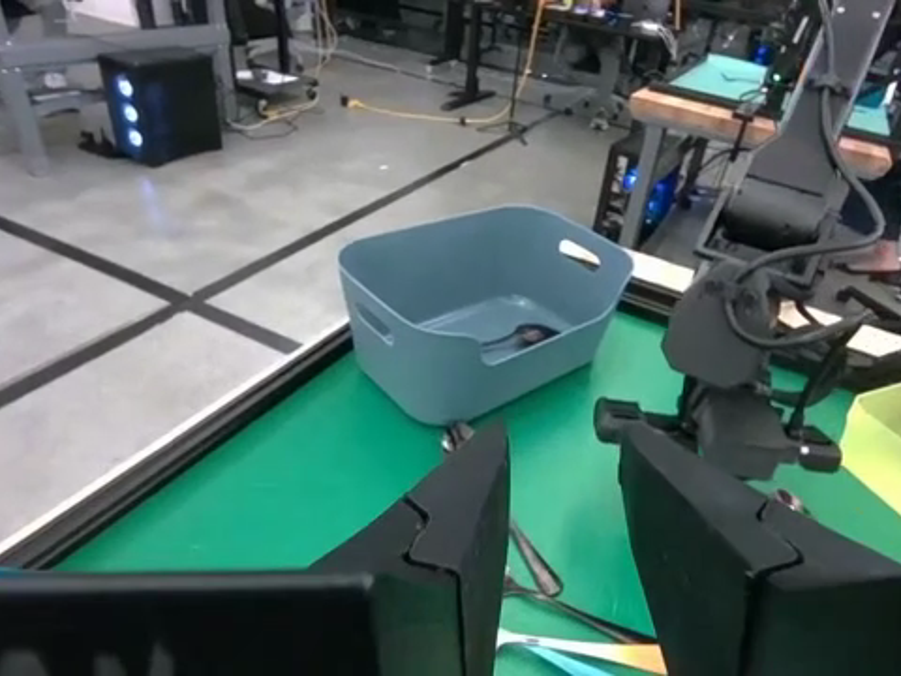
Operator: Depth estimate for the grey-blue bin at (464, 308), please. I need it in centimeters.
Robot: Depth: 70.0 cm.
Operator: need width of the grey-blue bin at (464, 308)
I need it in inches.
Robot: 11.0 in, roughly.
